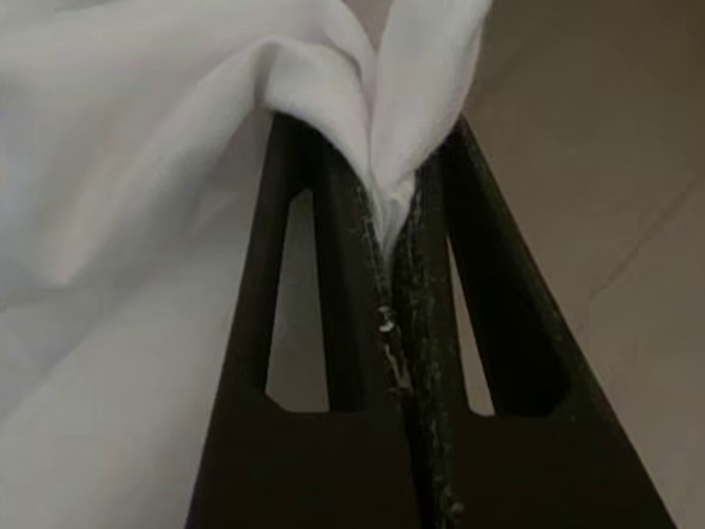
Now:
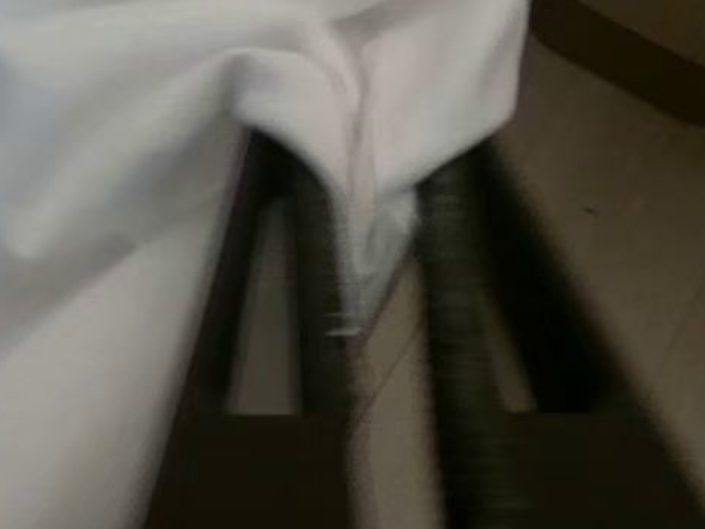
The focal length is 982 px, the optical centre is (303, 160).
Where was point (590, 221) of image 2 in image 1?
out of view
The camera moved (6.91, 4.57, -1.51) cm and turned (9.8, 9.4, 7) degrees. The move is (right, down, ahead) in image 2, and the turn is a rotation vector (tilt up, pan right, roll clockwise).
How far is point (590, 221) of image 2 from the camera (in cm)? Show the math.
Same point in image 1: out of view, so can't triangulate
Depth ≈ 95.9 cm
